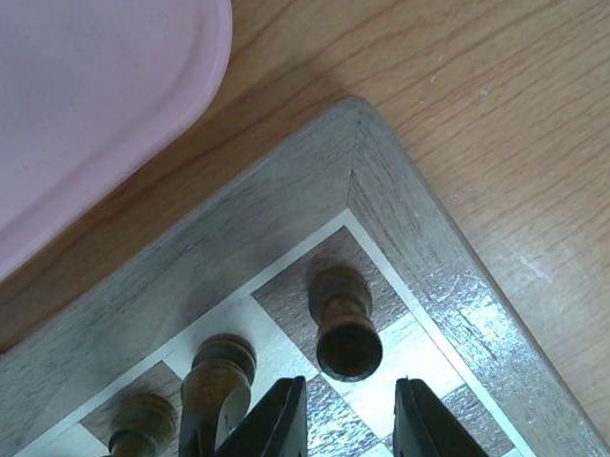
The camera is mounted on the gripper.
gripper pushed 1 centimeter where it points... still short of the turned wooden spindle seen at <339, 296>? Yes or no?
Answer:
yes
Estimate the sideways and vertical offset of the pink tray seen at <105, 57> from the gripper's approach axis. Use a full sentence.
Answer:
The sideways and vertical offset from the gripper's axis to the pink tray seen at <105, 57> is 6.6 centimeters left and 6.6 centimeters up.
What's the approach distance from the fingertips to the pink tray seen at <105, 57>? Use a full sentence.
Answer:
The approach-axis offset between the TCP and the pink tray seen at <105, 57> is 5.7 centimeters.
